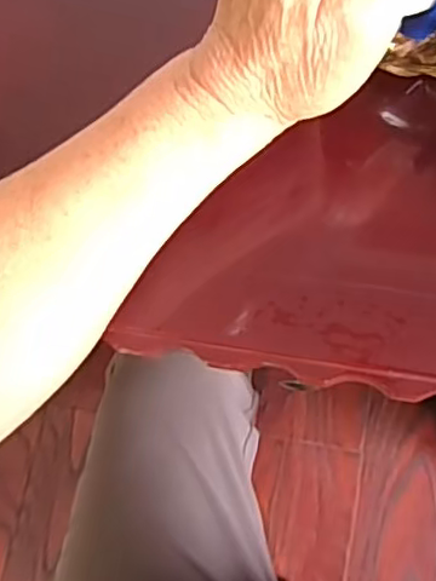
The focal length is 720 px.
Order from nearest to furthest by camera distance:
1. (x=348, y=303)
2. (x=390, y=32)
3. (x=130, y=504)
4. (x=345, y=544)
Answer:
1. (x=390, y=32)
2. (x=348, y=303)
3. (x=130, y=504)
4. (x=345, y=544)

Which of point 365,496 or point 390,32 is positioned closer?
point 390,32

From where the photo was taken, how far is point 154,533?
1.874 ft

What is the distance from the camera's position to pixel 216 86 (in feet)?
0.83

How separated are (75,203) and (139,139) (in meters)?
0.03

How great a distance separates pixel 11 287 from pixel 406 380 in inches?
6.29

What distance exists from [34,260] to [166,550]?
14.00 inches

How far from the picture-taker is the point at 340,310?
0.31 metres

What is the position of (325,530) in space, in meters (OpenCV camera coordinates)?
(0.147, 0.315, 1.007)

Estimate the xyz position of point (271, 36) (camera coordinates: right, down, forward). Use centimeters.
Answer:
(1.7, -8.3, 22.9)

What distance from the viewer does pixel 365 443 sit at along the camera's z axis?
1011mm

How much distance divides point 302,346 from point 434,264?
0.239 ft

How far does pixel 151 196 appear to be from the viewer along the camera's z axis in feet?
0.90

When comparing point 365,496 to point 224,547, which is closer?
point 224,547

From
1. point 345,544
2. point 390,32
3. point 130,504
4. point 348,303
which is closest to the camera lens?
point 390,32

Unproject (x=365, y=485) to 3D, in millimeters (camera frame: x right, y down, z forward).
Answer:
(202, 261, 1006)

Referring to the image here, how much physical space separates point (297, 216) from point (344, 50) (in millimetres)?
160

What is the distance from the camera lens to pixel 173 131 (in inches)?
10.18

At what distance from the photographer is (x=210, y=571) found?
570 mm

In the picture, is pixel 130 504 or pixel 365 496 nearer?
pixel 130 504

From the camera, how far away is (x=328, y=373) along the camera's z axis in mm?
310

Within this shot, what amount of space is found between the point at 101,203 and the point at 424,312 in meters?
0.14

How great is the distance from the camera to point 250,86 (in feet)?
0.81
